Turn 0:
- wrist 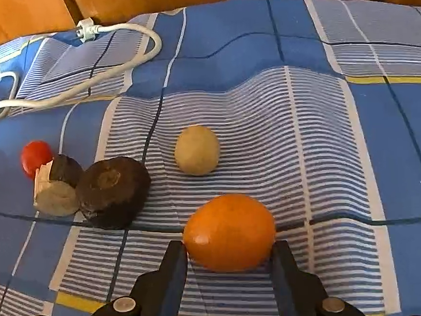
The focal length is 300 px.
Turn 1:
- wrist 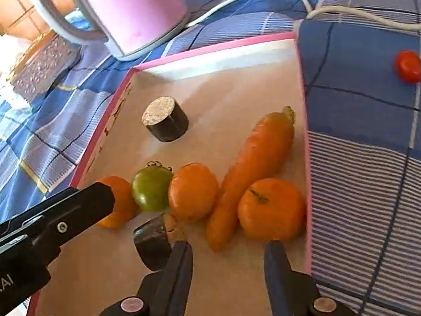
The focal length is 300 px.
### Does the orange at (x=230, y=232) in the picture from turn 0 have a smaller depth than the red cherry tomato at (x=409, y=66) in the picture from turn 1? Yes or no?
yes

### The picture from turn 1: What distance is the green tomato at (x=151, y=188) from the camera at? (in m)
0.20 m

